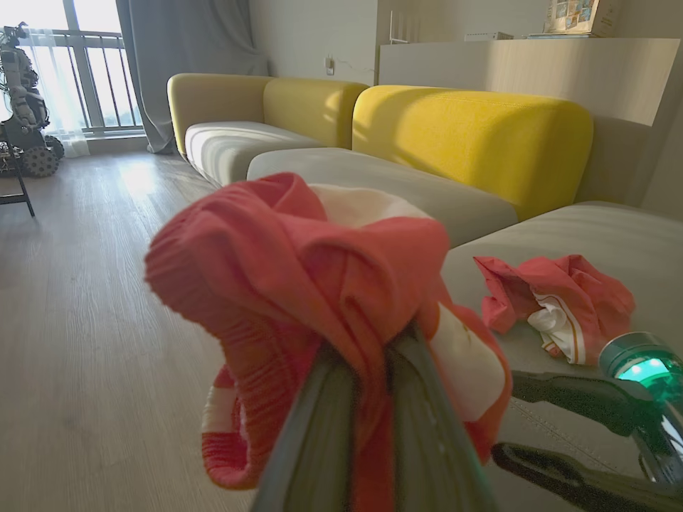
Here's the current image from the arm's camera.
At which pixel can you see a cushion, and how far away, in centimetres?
669,270, 63.2cm
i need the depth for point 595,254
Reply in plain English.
The camera is 68.4cm from point 595,254.
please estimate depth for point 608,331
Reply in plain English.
The camera is 41.4cm from point 608,331.
